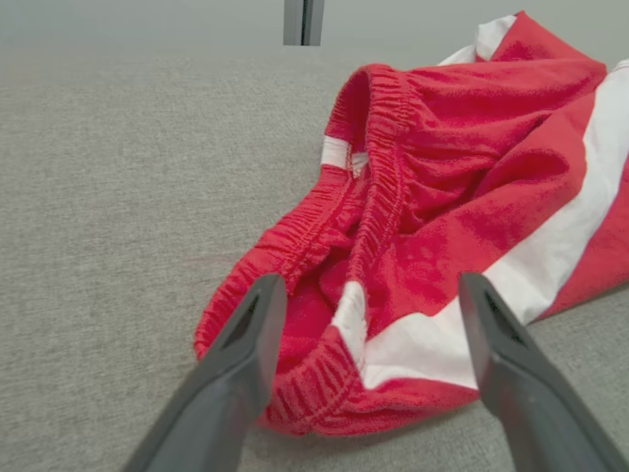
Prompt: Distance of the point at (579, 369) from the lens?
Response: Approximately 17.0 centimeters

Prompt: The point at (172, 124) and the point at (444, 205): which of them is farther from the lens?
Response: The point at (172, 124)

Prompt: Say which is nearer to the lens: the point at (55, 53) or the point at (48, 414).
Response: The point at (48, 414)

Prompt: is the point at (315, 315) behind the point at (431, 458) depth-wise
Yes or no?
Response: Yes

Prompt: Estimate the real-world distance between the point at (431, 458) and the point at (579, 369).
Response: Approximately 7.8 centimeters

